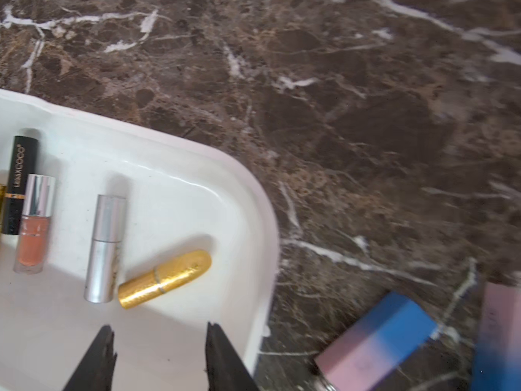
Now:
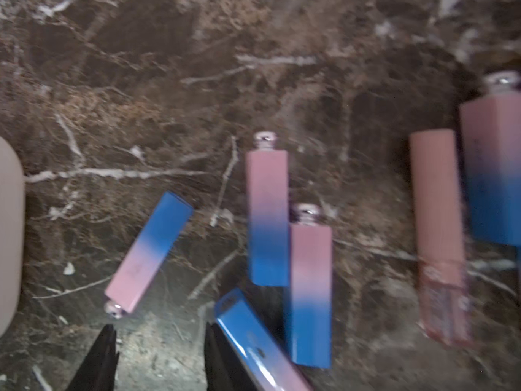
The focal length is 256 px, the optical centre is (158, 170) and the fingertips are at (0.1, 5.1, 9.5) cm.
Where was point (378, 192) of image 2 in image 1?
out of view
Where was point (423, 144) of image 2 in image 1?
out of view
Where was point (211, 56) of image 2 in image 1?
[461, 174]
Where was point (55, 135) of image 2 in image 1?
[275, 200]
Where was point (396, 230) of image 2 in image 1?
out of view
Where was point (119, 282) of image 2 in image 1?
[344, 371]
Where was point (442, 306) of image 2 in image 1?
out of view
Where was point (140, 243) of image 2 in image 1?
[372, 341]
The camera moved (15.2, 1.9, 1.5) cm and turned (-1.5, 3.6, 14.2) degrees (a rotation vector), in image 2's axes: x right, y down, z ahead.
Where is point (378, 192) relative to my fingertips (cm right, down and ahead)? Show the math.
Match in image 1: out of view, so can't triangulate
Depth by eye ≈ 15.0 cm
Right of the camera = (x − centre x) × depth / focal length = (378 − 158) × 15.0 / 256 = 12.9 cm
Down from the camera = (y − centre y) × depth / focal length = (192 − 170) × 15.0 / 256 = 1.3 cm
From the fingertips = (right, down, depth) − fingertips = (12.9, 1.3, 15.0) − (0.1, 5.1, 9.5) = (12.8, -3.8, 5.5) cm
Between the fingers? no
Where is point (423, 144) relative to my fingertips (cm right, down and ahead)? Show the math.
Match in image 1: out of view, so can't triangulate
Depth by eye ≈ 13.7 cm
Right of the camera = (x − centre x) × depth / focal length = (423 − 158) × 13.7 / 256 = 14.2 cm
Down from the camera = (y − centre y) × depth / focal length = (144 − 170) × 13.7 / 256 = -1.4 cm
From the fingertips = (right, down, depth) − fingertips = (14.2, -1.4, 13.7) − (0.1, 5.1, 9.5) = (14.1, -6.5, 4.2) cm
Between the fingers? no
